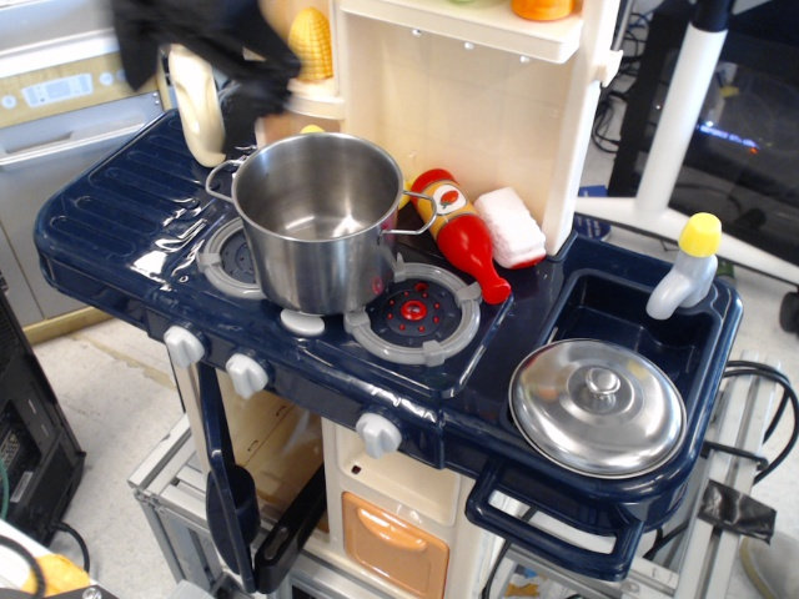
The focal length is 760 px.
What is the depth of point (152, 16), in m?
0.331
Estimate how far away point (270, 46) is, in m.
0.312
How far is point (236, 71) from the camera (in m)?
0.330
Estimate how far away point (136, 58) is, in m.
0.344
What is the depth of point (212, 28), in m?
0.308
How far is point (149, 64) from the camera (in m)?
0.358
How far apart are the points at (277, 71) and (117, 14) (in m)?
0.074
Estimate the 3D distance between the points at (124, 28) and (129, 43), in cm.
0.7
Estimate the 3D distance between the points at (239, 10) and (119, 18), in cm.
6.1
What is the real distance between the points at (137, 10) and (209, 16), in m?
0.040
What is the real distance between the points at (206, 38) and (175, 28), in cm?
1.5
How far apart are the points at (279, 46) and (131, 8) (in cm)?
6.7
